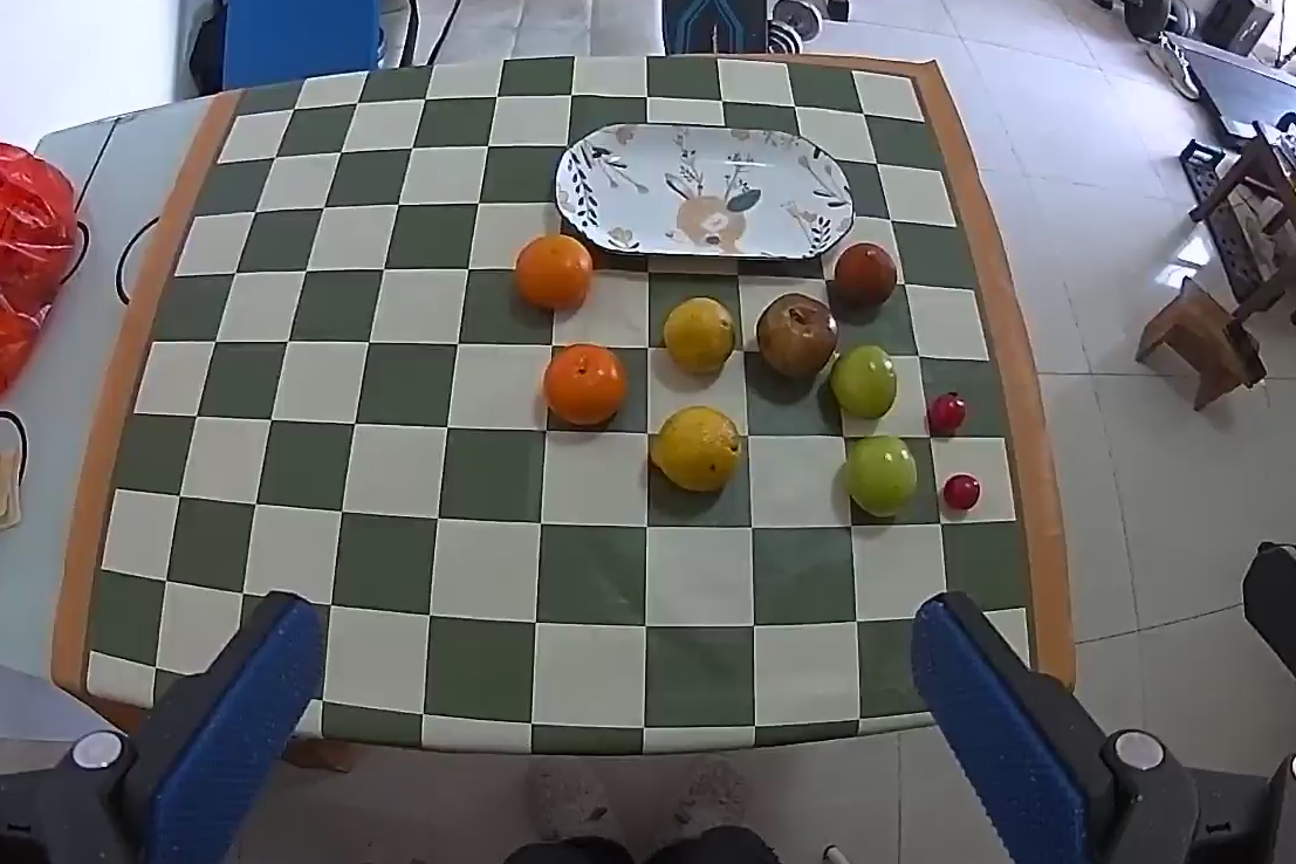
If someone subtracted the length of the empty floral oval plate at (608, 155) from the length of the brown apple at (797, 336) and got a negative number, did they make an error? No
If the empty floral oval plate at (608, 155) were used as a stand-in for the size of the brown apple at (797, 336), would that overestimate or underestimate the size of the brown apple at (797, 336)? Overestimate
